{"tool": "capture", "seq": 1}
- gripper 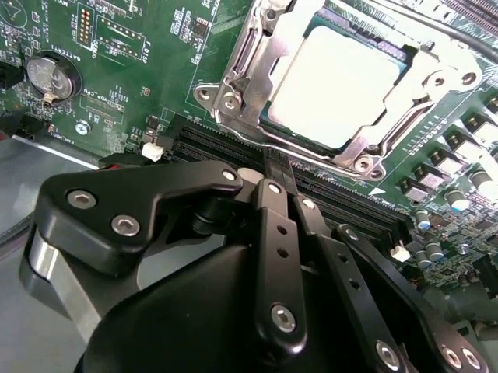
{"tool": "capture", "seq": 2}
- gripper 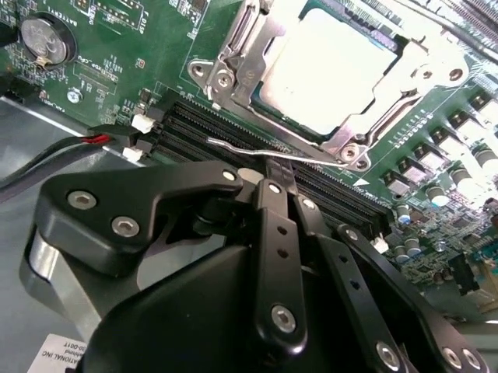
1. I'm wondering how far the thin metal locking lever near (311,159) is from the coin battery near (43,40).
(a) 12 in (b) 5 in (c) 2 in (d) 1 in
b
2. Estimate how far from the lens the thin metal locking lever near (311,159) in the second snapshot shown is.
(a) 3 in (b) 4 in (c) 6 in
c
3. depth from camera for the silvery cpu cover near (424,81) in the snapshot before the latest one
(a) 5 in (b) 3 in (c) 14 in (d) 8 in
a
